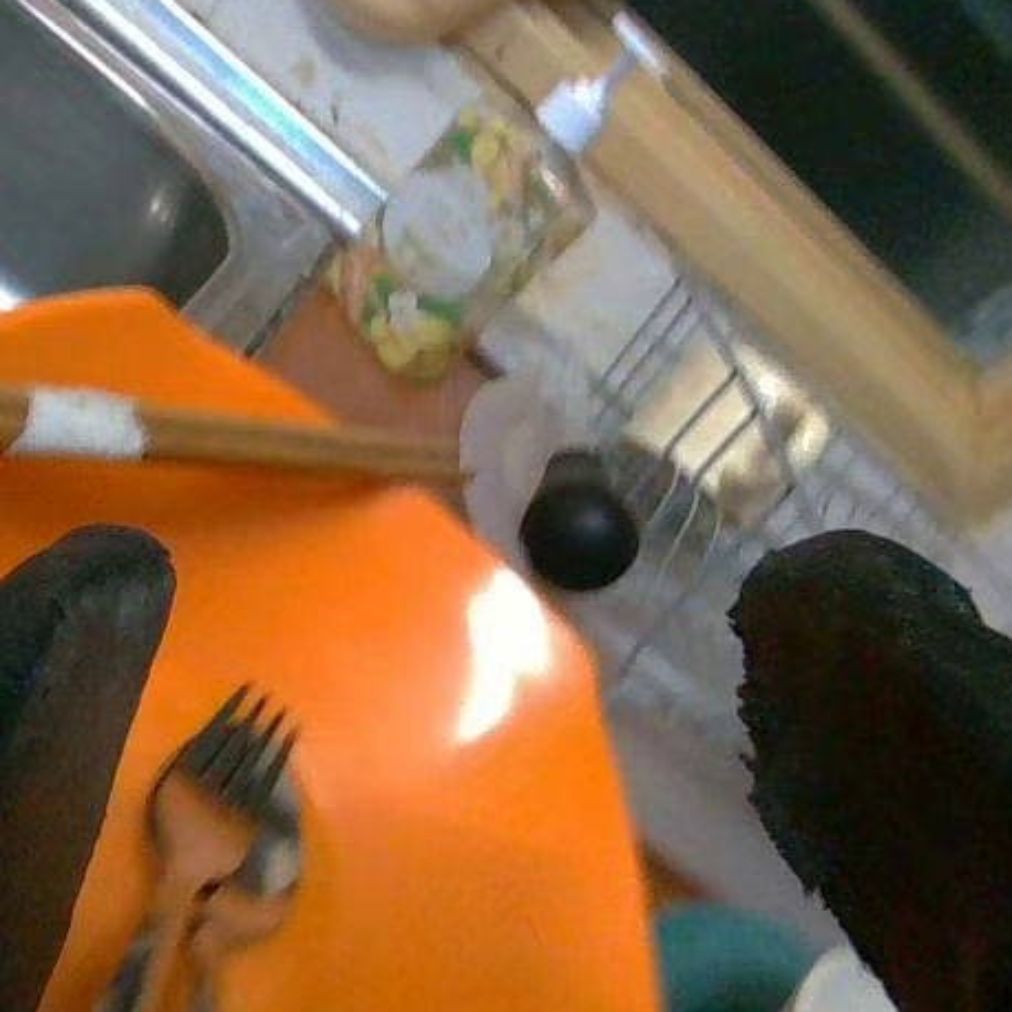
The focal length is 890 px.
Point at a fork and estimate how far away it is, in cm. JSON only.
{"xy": [208, 800], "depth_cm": 19.5}
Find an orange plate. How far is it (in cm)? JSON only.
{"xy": [469, 884], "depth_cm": 20.7}
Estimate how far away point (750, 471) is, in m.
0.440
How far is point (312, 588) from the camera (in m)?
0.228
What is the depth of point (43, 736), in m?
0.071
